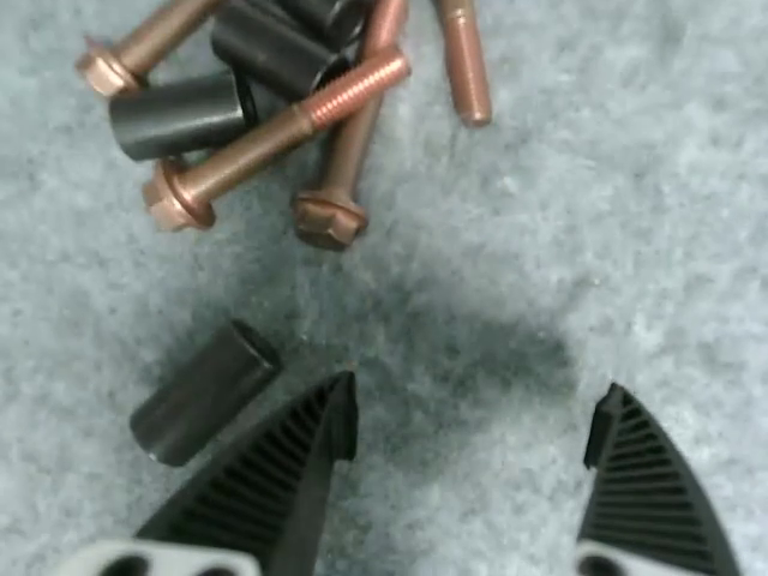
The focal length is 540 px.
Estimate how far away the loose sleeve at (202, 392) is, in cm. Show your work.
Physical size: about 1.7 cm
Opposite edges: (180, 369), (231, 422)
Size in pixels = sqrt((231 - 180)^2 + (422 - 369)^2) = 74 px
Depth = focal length * physical size / size in pixels = 540 * 1.7 / 74 = 12.4 cm
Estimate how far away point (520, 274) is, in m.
0.14
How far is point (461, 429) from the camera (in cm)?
13.2
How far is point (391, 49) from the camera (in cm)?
13.8
